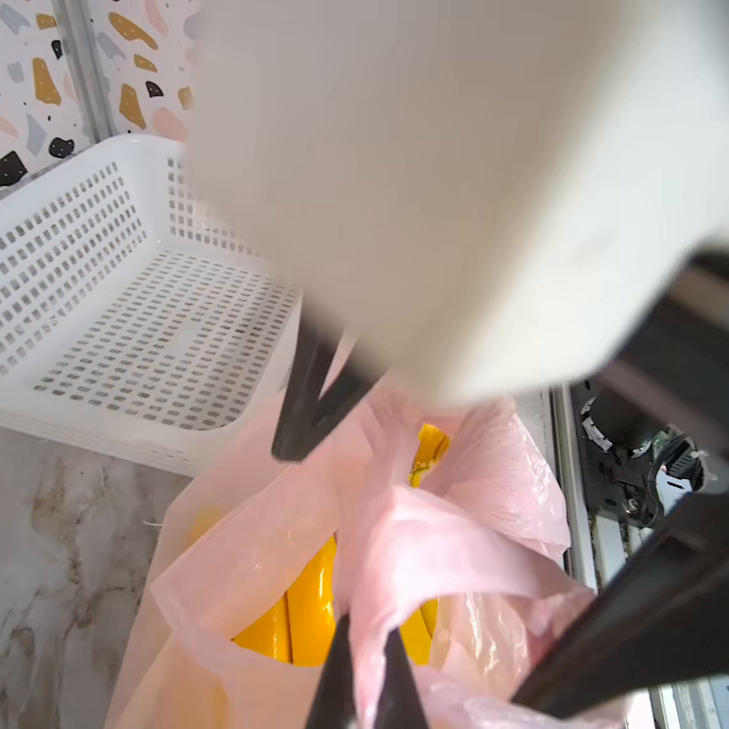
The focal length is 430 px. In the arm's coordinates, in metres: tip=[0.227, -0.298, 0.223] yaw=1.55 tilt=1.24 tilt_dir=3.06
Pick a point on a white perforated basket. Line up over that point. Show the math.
White perforated basket: pixel (92, 314)
Where the gripper would land: (370, 636)
Offset right in the image ≈ -0.245 m
Offset up in the image ≈ 0.315 m
Image right, in the arm's axes = (cos(yaw), sin(yaw)) = (cos(1.55), sin(1.55)) = (0.021, 1.000)
Image up, in the arm's axes = (-sin(yaw), cos(yaw)) = (-1.000, 0.021)
Move = offset right × image right + offset up × image up = -0.245 × (0.021, 1.000) + 0.315 × (-1.000, 0.021) = (-0.320, -0.238) m
Goal = tip + move = (0.227, -0.298) + (-0.320, -0.238) = (-0.093, -0.536) m
Distance to move = √((-0.320)² + (-0.238)²) = 0.399 m
Lined up before the move (within 0.02 m)? 0.399 ≥ 0.02, so no
